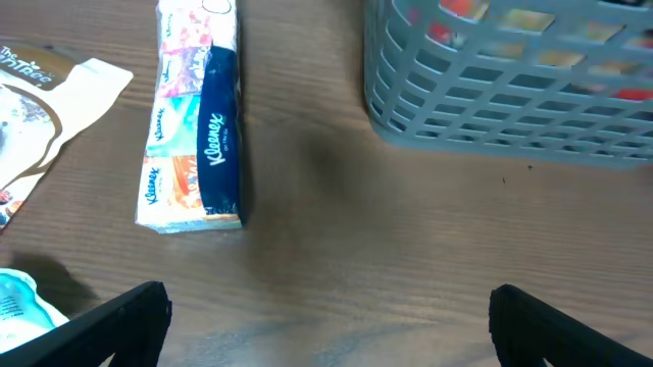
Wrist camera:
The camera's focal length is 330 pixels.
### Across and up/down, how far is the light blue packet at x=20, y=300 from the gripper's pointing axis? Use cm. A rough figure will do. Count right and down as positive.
[-23, 11]

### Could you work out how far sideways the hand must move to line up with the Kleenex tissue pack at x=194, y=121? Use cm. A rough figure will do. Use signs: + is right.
-11

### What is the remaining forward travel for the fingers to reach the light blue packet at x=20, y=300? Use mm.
107

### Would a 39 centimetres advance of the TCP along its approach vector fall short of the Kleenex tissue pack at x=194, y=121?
no

